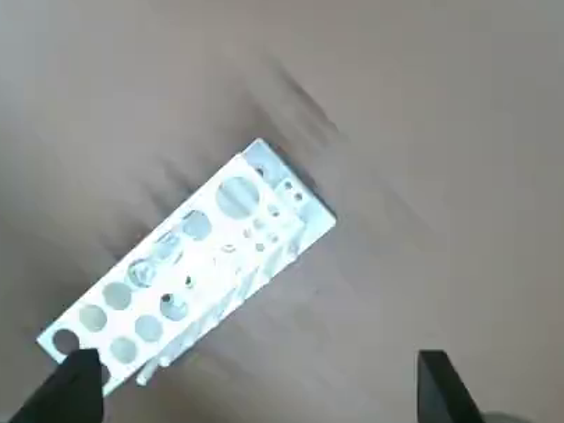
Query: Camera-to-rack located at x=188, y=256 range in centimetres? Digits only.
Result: 39.0
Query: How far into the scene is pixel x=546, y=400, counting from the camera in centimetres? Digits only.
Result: 48.9
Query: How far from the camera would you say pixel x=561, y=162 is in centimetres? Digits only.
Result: 43.3
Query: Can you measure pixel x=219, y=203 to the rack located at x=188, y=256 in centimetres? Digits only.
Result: 4.5
